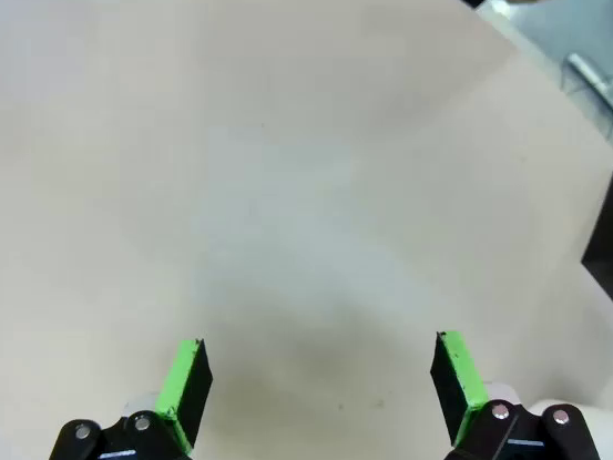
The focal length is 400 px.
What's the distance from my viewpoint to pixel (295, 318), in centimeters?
24.5cm from the camera.
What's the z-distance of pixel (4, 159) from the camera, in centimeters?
The camera is 22.9cm from pixel (4, 159).
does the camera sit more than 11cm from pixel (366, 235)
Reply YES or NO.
YES
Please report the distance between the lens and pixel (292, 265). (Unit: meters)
It's 0.249m away.
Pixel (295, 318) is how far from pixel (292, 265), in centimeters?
Roughly 3.3cm in a straight line.
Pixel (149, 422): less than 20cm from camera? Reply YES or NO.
YES
